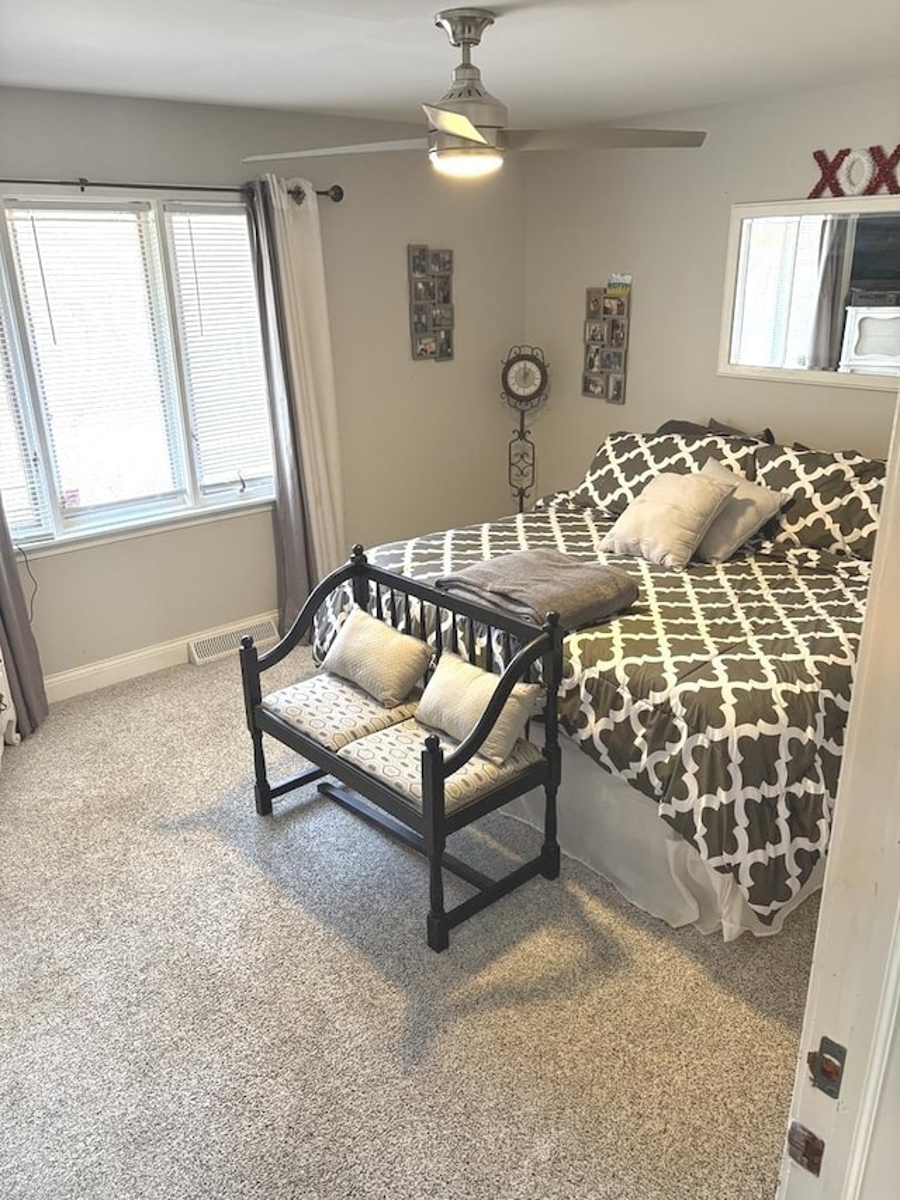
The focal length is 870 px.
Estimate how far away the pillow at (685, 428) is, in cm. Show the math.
Edges: (657, 427), (709, 430)
Real span ≈ 25.3 cm
Span in the image = √((709 - 657)² + (430 - 427)²) = 52 px
Depth = focal length · real span / span in the image = 870 · 25.3 / 52 = 423.3 cm
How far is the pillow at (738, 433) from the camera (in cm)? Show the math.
Edges: (707, 424), (775, 438)
Real span ≈ 33.4 cm
Span in the image = √((775 - 707)² + (438 - 424)²) = 69 px
Depth = focal length · real span / span in the image = 870 · 33.4 / 69 = 421.1 cm
